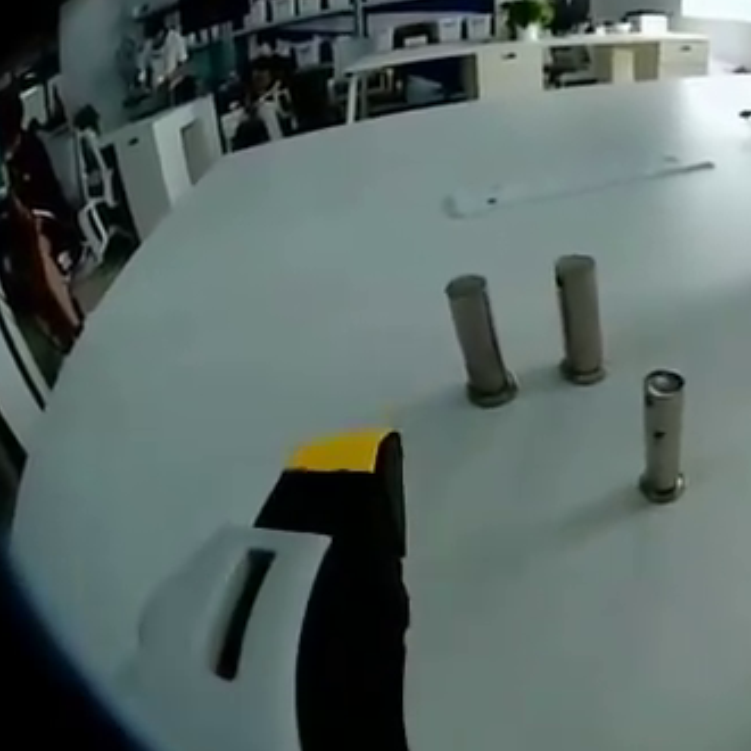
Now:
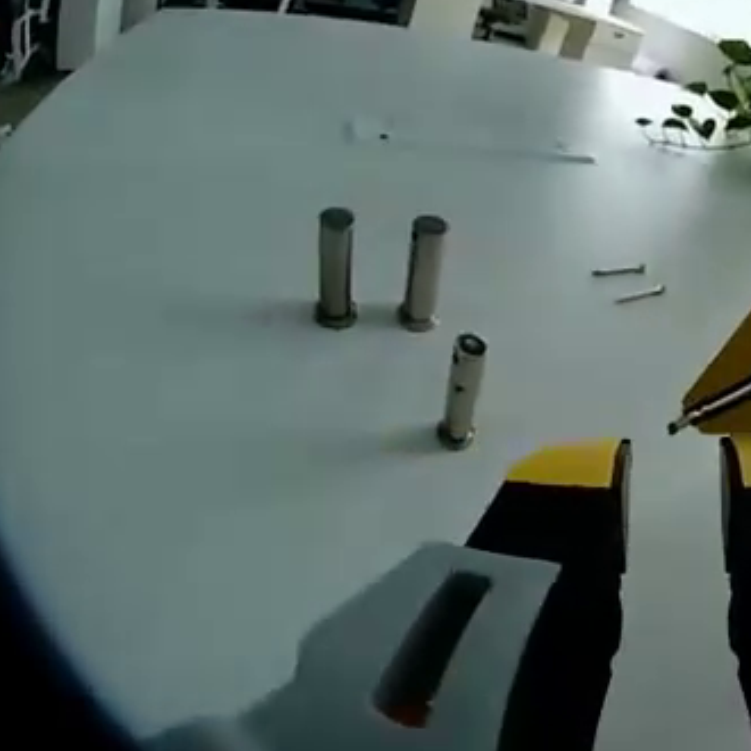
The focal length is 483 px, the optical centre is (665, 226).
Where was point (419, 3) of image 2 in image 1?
[482, 77]
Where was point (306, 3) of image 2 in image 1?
[370, 113]
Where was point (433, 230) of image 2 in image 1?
[579, 270]
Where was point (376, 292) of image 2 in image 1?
[532, 354]
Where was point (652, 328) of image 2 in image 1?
out of view
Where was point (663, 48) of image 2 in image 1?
[732, 48]
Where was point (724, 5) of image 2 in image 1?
out of view
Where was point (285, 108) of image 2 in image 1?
[381, 202]
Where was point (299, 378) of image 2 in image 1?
[467, 469]
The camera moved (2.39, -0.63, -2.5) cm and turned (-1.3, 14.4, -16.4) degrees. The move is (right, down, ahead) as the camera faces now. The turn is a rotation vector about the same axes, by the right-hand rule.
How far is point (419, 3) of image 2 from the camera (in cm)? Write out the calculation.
Same point in image 1: (482, 77)
Lens distortion: too large to triangulate
Depth by eye ≈ 224.9 cm
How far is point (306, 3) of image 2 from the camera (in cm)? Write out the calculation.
Same point in image 1: (370, 113)
Lens distortion: too large to triangulate
Depth by eye ≈ 296.9 cm
